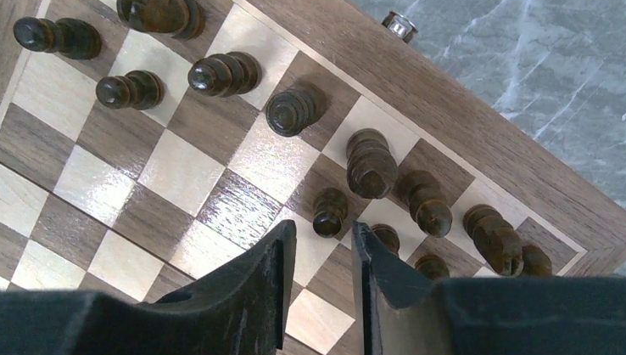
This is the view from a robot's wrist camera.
**i need the depth for point (523, 21)**
Looks like 6.2 inches.

**Estimate depth: point (416, 104).**
Somewhere near 5.9 inches.

**How far off is point (220, 121) from whoever took this picture?**
Point (220, 121) sits about 6.3 inches away.

**Measured from the camera, is point (347, 61) farther than point (108, 231)?**
no

**Tell me the distance between the camera and point (185, 136).**
The camera is 6.4 inches from point (185, 136).

**Taking depth into account, what's the distance between point (416, 104) and point (220, 121)?**
roughly 3.3 inches

**I need to know if point (611, 271) is closer than 5 inches to the camera.**
no

**dist point (523, 21) to point (185, 136)?**
Around 6.2 inches, point to point.

